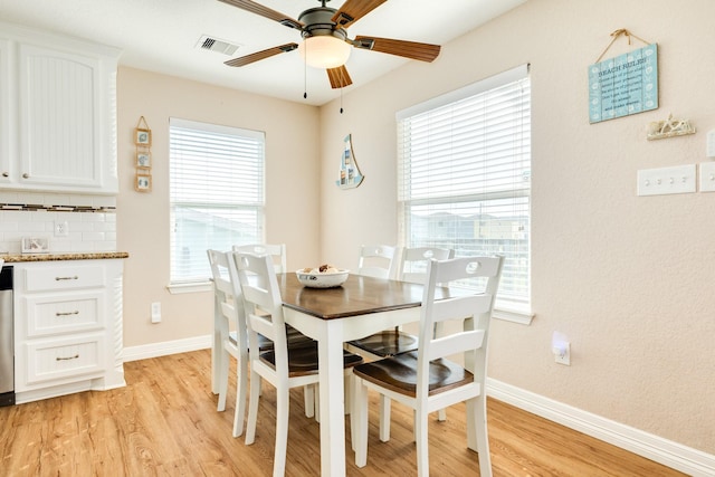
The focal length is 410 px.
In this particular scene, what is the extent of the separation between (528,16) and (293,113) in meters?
2.51

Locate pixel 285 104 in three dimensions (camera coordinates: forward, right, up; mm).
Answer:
(4203, -740, 1377)

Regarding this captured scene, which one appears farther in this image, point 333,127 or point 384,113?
point 333,127

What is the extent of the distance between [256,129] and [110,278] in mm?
1957

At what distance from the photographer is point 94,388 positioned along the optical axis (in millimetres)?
2758

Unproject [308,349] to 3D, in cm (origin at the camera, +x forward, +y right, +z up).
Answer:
(204, -24, -55)

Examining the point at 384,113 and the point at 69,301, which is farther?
the point at 384,113

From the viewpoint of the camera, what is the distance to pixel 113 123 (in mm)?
2988

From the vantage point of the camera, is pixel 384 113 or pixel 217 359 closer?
pixel 217 359

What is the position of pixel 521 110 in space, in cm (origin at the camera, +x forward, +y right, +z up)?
(248, 99, 78)

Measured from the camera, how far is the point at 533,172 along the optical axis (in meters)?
2.40

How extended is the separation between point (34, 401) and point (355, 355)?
6.98 ft

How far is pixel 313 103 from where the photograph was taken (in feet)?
14.2

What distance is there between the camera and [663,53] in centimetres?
185

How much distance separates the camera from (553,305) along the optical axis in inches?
90.8

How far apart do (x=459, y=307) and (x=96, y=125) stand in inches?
112

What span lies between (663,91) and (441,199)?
1447mm

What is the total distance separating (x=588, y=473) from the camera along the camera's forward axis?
178cm

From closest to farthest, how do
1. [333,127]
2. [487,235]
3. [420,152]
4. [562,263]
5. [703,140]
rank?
[703,140]
[562,263]
[487,235]
[420,152]
[333,127]

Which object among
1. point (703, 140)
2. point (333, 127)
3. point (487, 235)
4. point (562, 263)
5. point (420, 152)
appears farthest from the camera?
point (333, 127)

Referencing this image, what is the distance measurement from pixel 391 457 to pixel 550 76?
2.17m

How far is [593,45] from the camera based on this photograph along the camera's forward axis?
2.10 m

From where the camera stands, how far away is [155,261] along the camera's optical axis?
349cm
